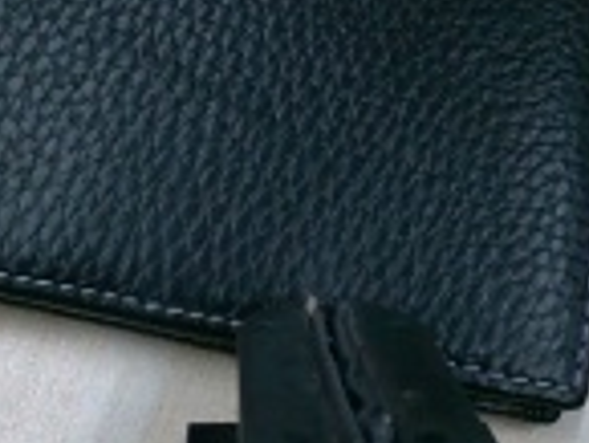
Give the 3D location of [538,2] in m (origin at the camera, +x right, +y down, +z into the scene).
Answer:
(0.036, -0.032, 0.137)

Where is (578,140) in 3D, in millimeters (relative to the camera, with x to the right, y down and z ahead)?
(40, -11, 129)

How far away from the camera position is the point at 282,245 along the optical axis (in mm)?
118

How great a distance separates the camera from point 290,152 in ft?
0.404

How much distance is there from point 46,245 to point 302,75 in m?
0.043

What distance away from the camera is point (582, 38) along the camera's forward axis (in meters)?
0.136

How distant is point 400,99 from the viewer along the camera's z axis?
0.128 metres

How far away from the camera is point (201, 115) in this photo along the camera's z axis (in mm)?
124

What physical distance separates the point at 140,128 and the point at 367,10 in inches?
1.50

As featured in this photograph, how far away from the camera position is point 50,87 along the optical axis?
0.123m

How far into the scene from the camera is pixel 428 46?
0.132 m

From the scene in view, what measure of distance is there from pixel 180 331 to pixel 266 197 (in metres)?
0.022

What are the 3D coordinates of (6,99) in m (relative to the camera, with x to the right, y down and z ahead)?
(-0.040, -0.016, 0.121)

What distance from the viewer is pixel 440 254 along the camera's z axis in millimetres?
120

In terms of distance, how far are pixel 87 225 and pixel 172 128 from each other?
18 mm

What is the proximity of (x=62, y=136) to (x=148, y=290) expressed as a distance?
2.5 cm

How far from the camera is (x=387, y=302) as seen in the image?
0.112 m

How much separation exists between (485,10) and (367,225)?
0.039 metres
